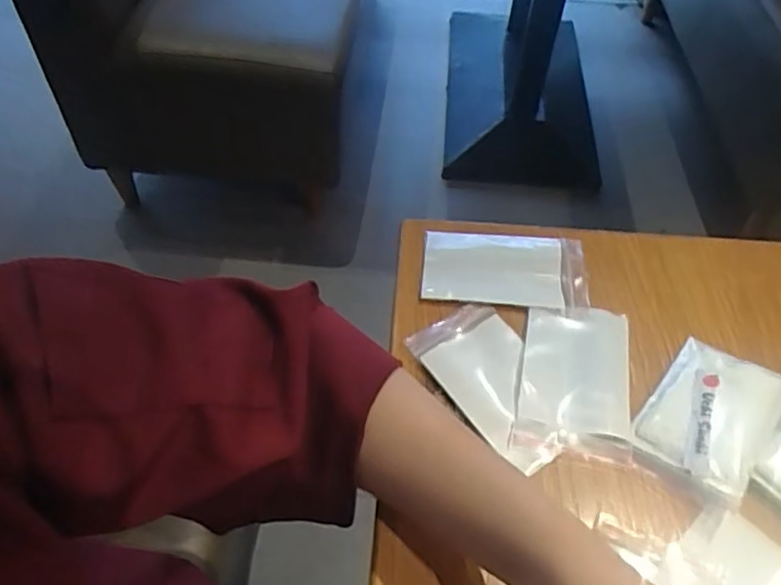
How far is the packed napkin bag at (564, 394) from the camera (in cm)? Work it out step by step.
Edge pixels: (589, 307), (589, 455)
True span ≈ 9.3 cm
Span in pixels = 455 − 307 = 148 px
Focal length ≈ 630 px
Depth = focal length × true span ÷ span in pixels = 630 × 9.3 ÷ 148 = 39.6 cm
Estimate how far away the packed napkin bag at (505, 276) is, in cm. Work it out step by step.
Edge pixels: (423, 264), (587, 276)
True span ≈ 11.8 cm
Span in pixels = √((587 − 423)² + (276 − 264)²) = 164 px
Depth = focal length × true span ÷ span in pixels = 630 × 11.8 ÷ 164 = 45.3 cm
